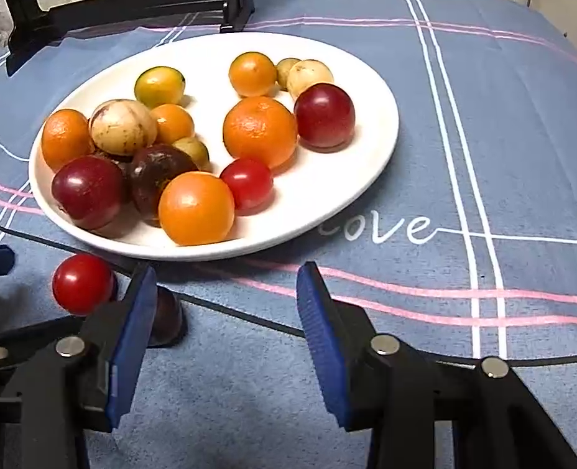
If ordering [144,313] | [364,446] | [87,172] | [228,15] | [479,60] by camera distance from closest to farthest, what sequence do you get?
[144,313] < [364,446] < [87,172] < [479,60] < [228,15]

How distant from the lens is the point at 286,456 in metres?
0.136

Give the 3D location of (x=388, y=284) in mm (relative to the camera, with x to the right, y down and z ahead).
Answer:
(49, 25, 181)

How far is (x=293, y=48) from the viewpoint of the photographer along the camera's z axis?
1.001ft

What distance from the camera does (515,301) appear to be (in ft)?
0.536

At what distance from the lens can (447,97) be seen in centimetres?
27.5

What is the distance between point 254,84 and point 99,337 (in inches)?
9.52

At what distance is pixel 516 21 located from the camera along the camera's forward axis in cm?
37.6

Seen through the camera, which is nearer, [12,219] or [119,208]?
[119,208]

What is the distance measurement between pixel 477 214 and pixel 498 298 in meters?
0.055

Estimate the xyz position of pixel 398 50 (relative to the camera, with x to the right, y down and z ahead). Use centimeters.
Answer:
(11.2, -17.2, 32.8)

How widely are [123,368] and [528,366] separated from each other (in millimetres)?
165

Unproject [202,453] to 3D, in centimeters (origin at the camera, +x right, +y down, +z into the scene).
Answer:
(-3.1, 9.2, 13.7)

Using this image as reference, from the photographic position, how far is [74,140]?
209 mm

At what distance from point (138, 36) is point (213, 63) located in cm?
19.0

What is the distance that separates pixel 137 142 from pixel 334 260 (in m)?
0.127

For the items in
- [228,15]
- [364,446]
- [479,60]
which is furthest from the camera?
[228,15]

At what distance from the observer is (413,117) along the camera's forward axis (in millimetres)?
264

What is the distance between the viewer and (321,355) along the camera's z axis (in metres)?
0.095

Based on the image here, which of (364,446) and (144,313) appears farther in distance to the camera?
(364,446)

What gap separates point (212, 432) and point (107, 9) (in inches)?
20.51

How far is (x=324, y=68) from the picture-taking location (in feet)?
0.857

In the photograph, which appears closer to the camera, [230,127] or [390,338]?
[390,338]
